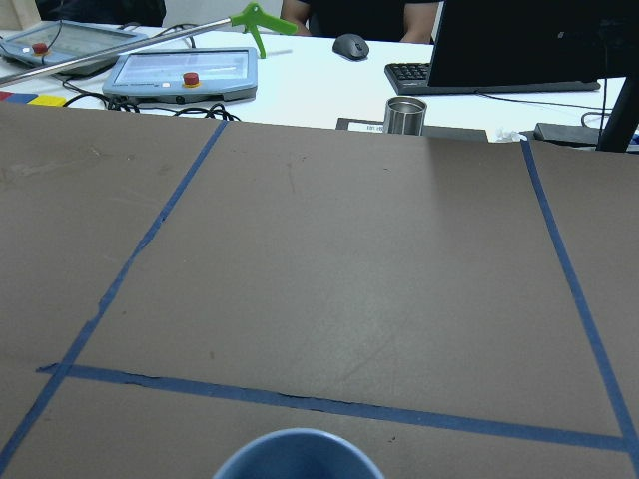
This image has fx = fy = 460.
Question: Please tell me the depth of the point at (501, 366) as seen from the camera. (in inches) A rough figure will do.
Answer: 14

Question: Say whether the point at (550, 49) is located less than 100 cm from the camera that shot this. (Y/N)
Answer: Y

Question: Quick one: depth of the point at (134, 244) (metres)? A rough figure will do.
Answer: 0.44

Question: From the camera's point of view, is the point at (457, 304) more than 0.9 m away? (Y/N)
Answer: N

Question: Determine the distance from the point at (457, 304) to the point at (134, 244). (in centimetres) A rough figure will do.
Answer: 30

